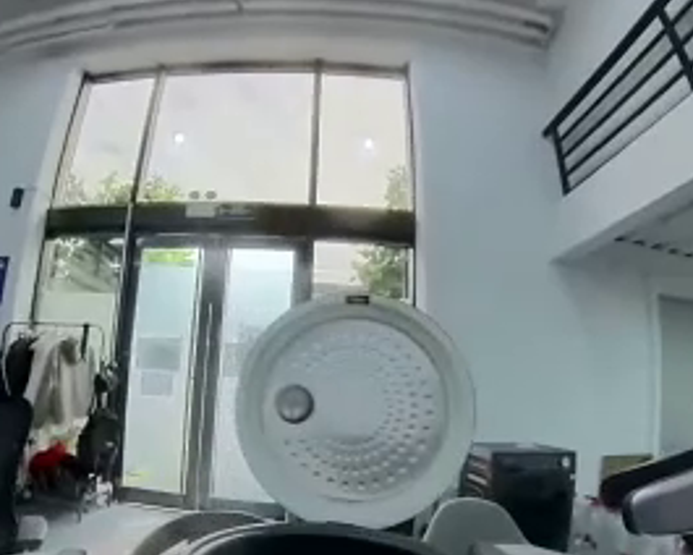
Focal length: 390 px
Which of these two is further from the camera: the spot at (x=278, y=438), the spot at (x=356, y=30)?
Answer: spot at (x=356, y=30)
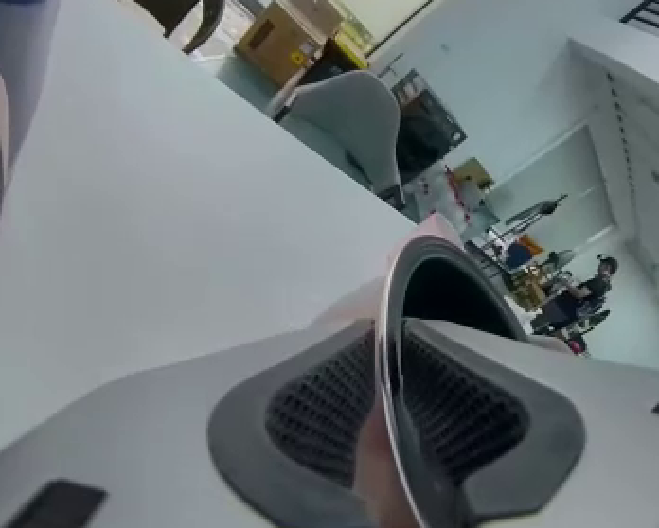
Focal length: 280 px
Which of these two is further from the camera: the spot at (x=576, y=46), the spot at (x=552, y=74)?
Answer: spot at (x=552, y=74)
